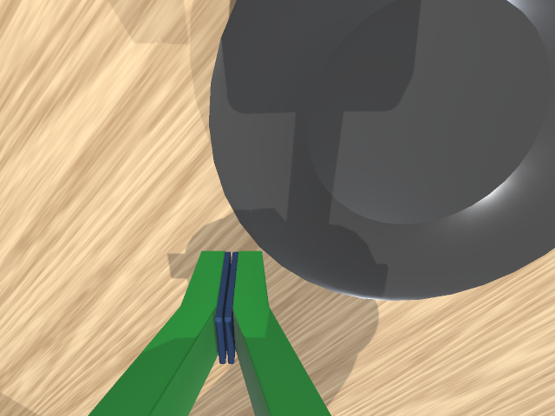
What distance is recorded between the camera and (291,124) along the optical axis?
13.8 centimetres

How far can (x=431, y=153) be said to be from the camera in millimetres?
148

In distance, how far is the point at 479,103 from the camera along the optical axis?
138 mm

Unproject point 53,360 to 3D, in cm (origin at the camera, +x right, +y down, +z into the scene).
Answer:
(-12.7, 8.7, 21.1)

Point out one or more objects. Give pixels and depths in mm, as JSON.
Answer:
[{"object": "plate", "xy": [389, 139], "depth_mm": 144}]

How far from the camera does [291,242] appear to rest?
0.16 metres

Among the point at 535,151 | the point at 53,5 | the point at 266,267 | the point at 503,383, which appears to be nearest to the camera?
the point at 53,5

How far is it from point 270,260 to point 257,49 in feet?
0.32

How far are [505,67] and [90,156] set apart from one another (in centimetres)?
15.9

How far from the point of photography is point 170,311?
0.19 meters

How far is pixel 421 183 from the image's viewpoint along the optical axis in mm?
154

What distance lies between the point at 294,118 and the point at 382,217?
0.06 m

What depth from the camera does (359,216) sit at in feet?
0.53

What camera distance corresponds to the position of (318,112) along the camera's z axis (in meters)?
0.14

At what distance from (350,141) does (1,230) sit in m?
0.16

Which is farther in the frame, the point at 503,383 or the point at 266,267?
the point at 503,383

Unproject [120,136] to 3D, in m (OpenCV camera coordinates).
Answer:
(-0.062, -0.028, 0.146)

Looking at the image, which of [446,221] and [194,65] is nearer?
[194,65]
